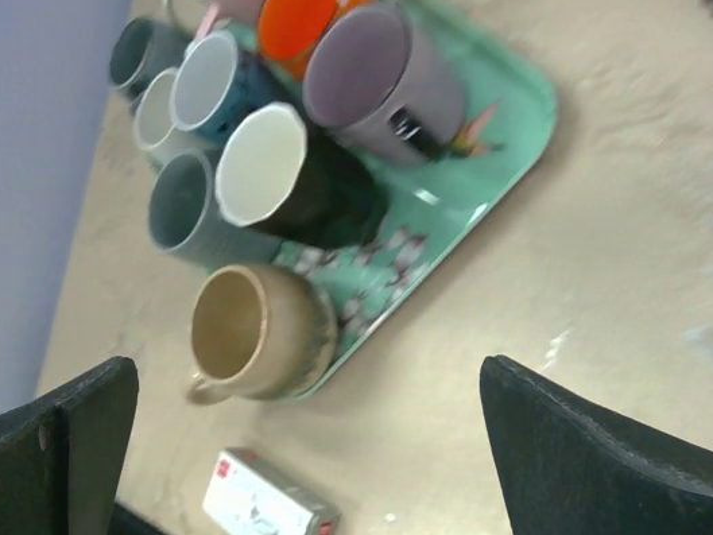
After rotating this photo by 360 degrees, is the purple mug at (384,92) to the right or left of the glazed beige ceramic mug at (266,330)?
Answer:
Right.
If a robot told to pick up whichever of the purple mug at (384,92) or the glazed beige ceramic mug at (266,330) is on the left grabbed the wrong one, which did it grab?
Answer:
The purple mug.
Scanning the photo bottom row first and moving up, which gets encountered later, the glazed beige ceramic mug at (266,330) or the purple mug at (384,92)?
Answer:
The purple mug.
